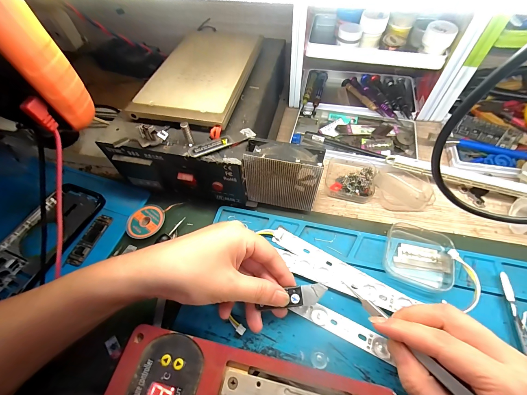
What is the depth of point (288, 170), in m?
0.266
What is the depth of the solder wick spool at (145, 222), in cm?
29.8
